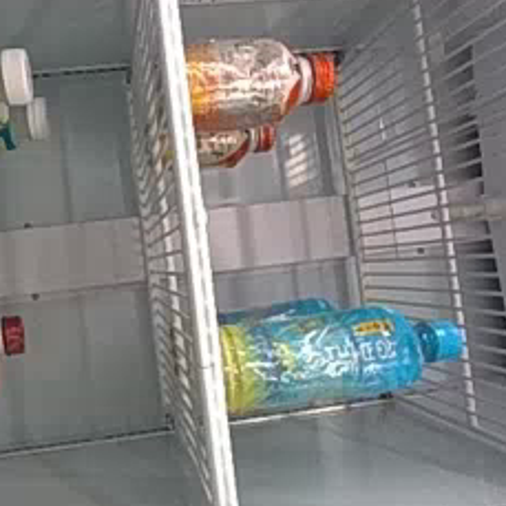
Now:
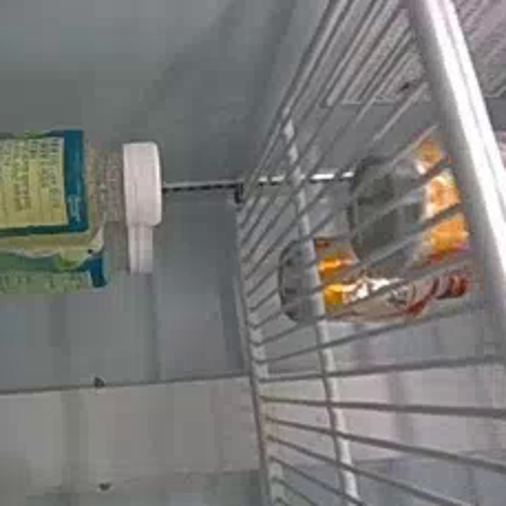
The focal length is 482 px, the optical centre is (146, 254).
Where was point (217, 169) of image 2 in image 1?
[108, 54]
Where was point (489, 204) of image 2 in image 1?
[173, 89]
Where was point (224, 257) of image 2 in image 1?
[122, 127]
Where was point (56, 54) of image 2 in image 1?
out of view
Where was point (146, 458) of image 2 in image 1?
[64, 276]
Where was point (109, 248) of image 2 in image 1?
[13, 120]
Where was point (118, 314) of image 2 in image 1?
[39, 175]
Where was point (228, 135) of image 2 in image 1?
[108, 29]
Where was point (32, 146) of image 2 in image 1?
out of view
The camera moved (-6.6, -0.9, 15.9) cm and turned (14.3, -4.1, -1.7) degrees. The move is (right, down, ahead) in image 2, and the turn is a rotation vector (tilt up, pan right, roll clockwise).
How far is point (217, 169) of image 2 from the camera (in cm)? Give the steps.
Same point in image 1: (108, 54)
Lens distortion: small
With the camera's turn undone = (108, 54) rotated by (-14.3, 4.1, 1.7) degrees = (148, 184)
Disparity in x = 148 - 217 = -69 px
Pixels from centre = 148 - 146 = 2 px
Depth = (focal length · move right - pixels from centre · move ahead) / disparity = (482 · (-6.6) - 2 · 15.9) / (-69) = (-3181.2 - 31.8) / (-69) = -3213 / (-69) = 46.6 cm
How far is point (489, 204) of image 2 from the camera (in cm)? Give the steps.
Same point in image 1: (173, 89)
Lens distortion: small
With the camera's turn undone = (173, 89) rotated by (-14.3, 4.1, 1.7) degrees = (209, 216)
Disparity in x = 209 - 489 = -280 px
Pixels from centre = 209 - 146 = 63 px
Depth = (focal length · move right - pixels from centre · move ahead) / disparity = (482 · (-6.6) - 63 · 15.9) / (-280) = (-3181.2 - 1001.7) / (-280) = -4182.9 / (-280) = 14.9 cm
